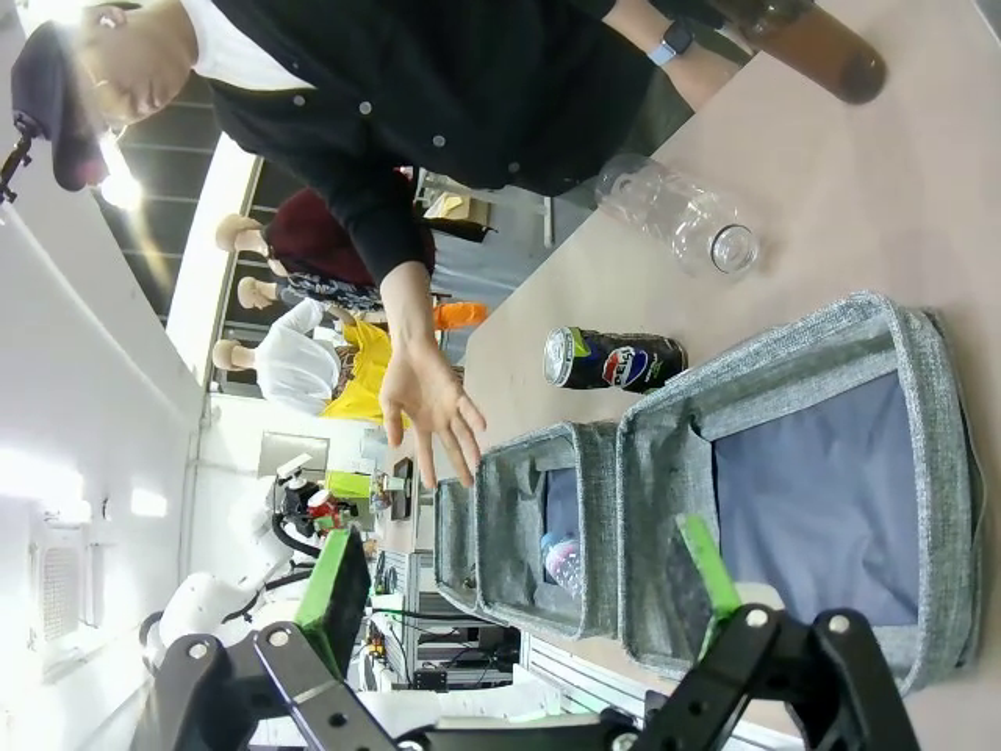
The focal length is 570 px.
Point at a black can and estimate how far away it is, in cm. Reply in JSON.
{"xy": [637, 363], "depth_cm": 51.9}
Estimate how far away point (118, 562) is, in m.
3.012
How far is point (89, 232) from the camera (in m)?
2.363
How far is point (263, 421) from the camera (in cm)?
567.4
